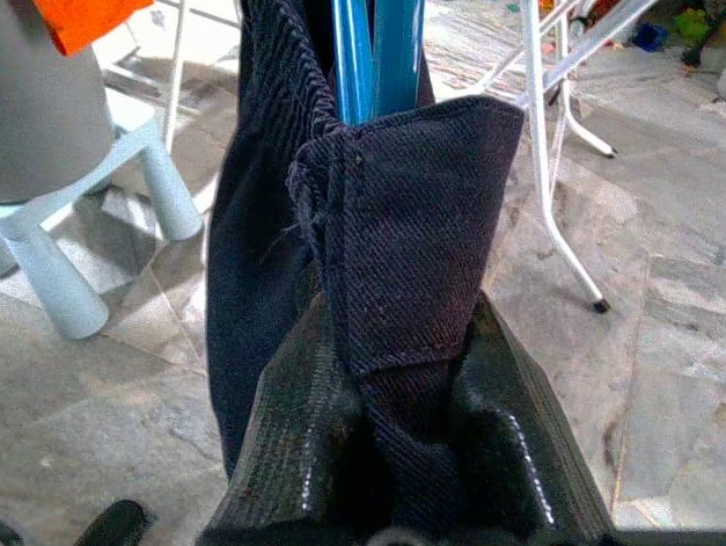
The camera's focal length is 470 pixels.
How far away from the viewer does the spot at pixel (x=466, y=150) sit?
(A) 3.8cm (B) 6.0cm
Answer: B
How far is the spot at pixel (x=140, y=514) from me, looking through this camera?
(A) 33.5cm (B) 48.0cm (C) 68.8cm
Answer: C
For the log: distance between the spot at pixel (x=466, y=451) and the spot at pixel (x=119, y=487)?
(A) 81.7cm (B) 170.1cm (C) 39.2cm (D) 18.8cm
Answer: A
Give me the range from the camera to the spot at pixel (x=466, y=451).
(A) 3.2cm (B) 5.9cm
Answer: B
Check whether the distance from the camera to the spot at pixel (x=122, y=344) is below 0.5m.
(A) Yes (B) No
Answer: B
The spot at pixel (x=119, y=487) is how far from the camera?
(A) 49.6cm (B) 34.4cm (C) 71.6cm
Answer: C
